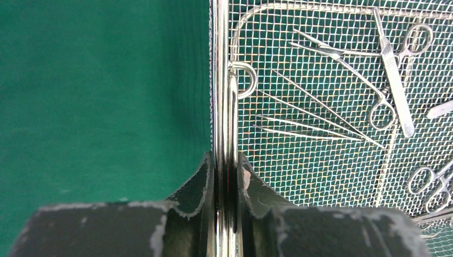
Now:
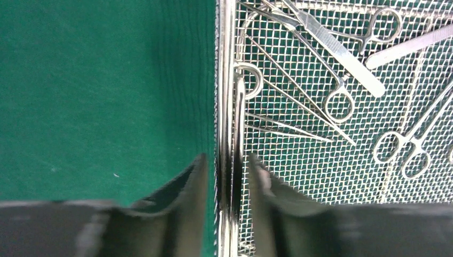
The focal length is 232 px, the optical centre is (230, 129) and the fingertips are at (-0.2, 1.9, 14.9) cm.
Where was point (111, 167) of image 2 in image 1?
[120, 191]
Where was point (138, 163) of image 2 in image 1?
[146, 188]
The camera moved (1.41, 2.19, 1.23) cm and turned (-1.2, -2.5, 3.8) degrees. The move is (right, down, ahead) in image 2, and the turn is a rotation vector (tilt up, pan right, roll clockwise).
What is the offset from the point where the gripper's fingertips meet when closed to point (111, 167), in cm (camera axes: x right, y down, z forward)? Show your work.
In image 1: (120, 191)
Lens distortion: small
Without the rotation = (120, 191) rotated by (1.2, 2.5, -3.8) degrees = (137, 191)
Shift in x = 137 − 111 = 26 px
Pixels from centre = 137 − 230 = -93 px
Depth = (focal length × move right − pixels from centre × move ahead) / shift = (232 × 1.41 − (-93) × 1.23) / 26 = (327.12 − (-114.39)) / 26 = 441.51 / 26 = 17.0 cm
Right of the camera = (x − centre x) × depth / focal length = (111 − 230) × 17.0 / 232 = -8.7 cm
Down from the camera = (y − centre y) × depth / focal length = (167 − 129) × 17.0 / 232 = 2.8 cm
From the fingertips = (right, down, depth) − fingertips = (-8.7, 2.8, 17.0) − (-0.2, 1.9, 14.9) = (-8.5, 0.9, 2.1) cm
Between the fingers? no
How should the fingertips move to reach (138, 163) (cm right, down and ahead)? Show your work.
In image 1: (146, 188)
Lens distortion: small
Without the rotation = (146, 188) rotated by (1.2, 2.5, -3.8) degrees = (162, 187)
Shift in x = 162 − 138 = 24 px
Pixels from centre = 162 − 230 = -68 px
Depth = (focal length × move right − pixels from centre × move ahead) / shift = (232 × 1.41 − (-68) × 1.23) / 24 = (327.12 − (-83.64)) / 24 = 410.76 / 24 = 17.1 cm
Right of the camera = (x − centre x) × depth / focal length = (138 − 230) × 17.1 / 232 = -6.8 cm
Down from the camera = (y − centre y) × depth / focal length = (163 − 129) × 17.1 / 232 = 2.5 cm
From the fingertips = (right, down, depth) − fingertips = (-6.8, 2.5, 17.1) − (-0.2, 1.9, 14.9) = (-6.6, 0.6, 2.2) cm
Between the fingers? no
